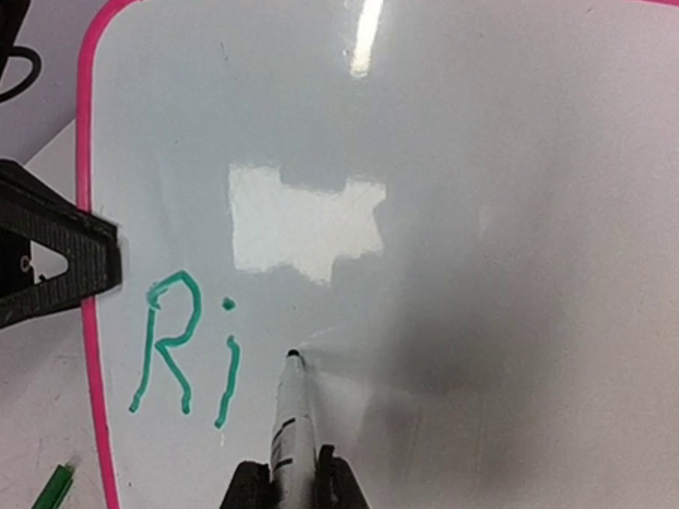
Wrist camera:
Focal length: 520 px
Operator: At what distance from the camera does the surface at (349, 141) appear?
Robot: 126 mm from the camera.
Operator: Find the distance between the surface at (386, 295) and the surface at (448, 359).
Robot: Roughly 25 mm.
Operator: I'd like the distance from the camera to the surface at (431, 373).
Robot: About 136 mm.
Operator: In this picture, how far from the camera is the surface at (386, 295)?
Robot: About 133 mm.
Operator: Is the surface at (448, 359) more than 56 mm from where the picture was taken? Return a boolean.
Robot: true
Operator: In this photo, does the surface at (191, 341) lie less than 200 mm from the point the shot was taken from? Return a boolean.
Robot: true
